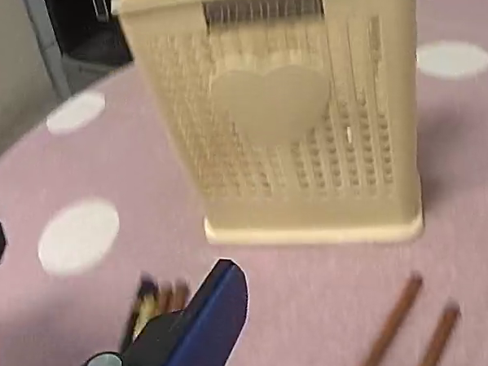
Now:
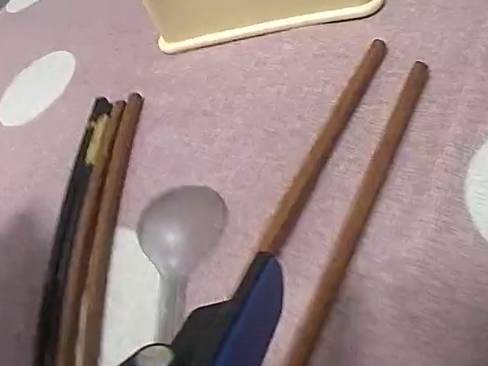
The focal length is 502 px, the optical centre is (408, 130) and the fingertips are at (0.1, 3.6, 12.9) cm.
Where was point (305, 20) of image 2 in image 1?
[349, 237]
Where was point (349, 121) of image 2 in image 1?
[384, 355]
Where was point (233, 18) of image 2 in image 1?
[280, 222]
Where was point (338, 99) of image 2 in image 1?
[376, 332]
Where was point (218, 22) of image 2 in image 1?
[266, 223]
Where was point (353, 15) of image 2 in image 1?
[394, 238]
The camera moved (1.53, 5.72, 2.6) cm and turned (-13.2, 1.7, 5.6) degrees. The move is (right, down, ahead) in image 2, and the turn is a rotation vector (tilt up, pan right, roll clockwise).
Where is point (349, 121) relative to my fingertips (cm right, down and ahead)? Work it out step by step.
Same point in image 1: (384, 355)
Lens distortion: too large to triangulate
Depth ~ 21.2 cm
Right of the camera = (x - centre x) * depth / focal length = (349 - 408) * 21.2 / 502 = -2.5 cm
Down from the camera = (y - centre y) * depth / focal length = (121 - 130) * 21.2 / 502 = -0.4 cm
Offset = (right, down, depth) - fingertips = (-2.5, -0.4, 21.2) - (0.1, 3.6, 12.9) = (-2.6, -4.0, 8.3) cm
Is that point where the fingertips would close? no
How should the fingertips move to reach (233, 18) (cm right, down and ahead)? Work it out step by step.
Same point in image 1: (280, 222)
Lens distortion: too large to triangulate
Depth ~ 25.4 cm
Right of the camera ~ -9.4 cm
Down from the camera ~ -6.1 cm
Offset = (right, down, depth) - fingertips = (-9.4, -6.1, 25.4) - (0.1, 3.6, 12.9) = (-9.5, -9.7, 12.5) cm
Is that point where the fingertips would close? no
